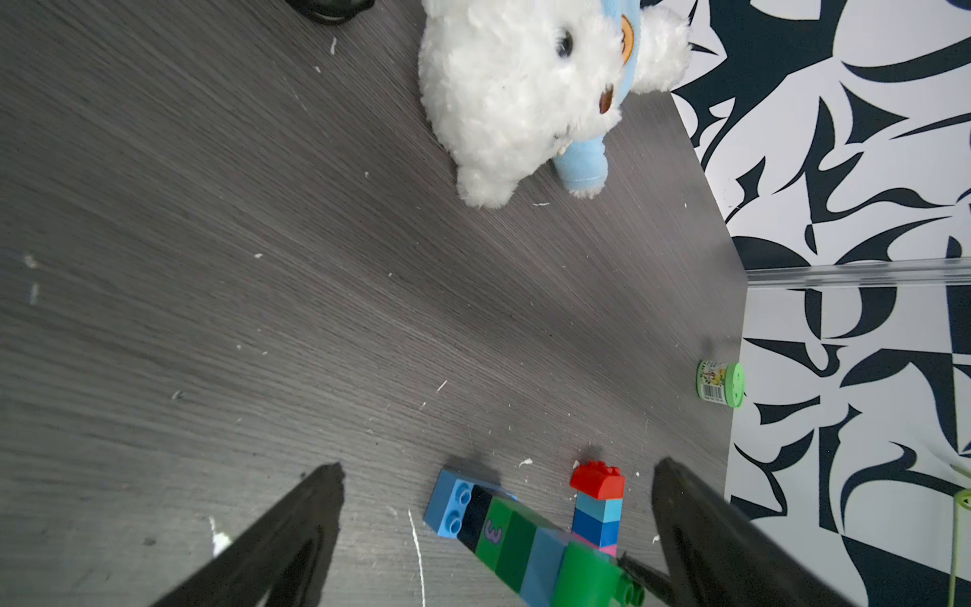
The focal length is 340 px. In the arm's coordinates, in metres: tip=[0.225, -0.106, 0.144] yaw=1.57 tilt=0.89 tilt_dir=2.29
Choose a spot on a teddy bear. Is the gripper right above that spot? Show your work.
Teddy bear: pixel (531, 70)
Going straight down, the gripper lands at: (336, 400)
Error right in the image ≈ 0.058 m
Error up in the image ≈ 0.161 m
Image right, in the arm's axes = (cos(yaw), sin(yaw)) = (cos(1.57), sin(1.57)) = (0.001, 1.000)
Image up, in the arm's axes = (-sin(yaw), cos(yaw)) = (-1.000, 0.001)
Move = error right × image right + error up × image up = 0.058 × (0.001, 1.000) + 0.161 × (-1.000, 0.001) = (-0.161, 0.058) m
Target = tip + move = (0.225, -0.106) + (-0.161, 0.058) = (0.064, -0.048) m
Distance to move = √((-0.161)² + 0.058²) = 0.171 m
Lined up (within 0.02 m)? 0.171 ≥ 0.02, so no
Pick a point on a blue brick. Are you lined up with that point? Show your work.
Blue brick: pixel (602, 509)
Going straight down, the gripper lands at: (336, 400)
Error right in the image ≈ 0.228 m
Error up in the image ≈ -0.123 m
Image right, in the arm's axes = (cos(yaw), sin(yaw)) = (cos(1.57), sin(1.57)) = (0.001, 1.000)
Image up, in the arm's axes = (-sin(yaw), cos(yaw)) = (-1.000, 0.001)
Move = error right × image right + error up × image up = 0.228 × (0.001, 1.000) + (-0.123) × (-1.000, 0.001) = (0.123, 0.228) m
Target = tip + move = (0.225, -0.106) + (0.123, 0.228) = (0.348, 0.122) m
Distance to move = √(0.123² + 0.228²) = 0.259 m
Lined up (within 0.02 m)? 0.259 ≥ 0.02, so no
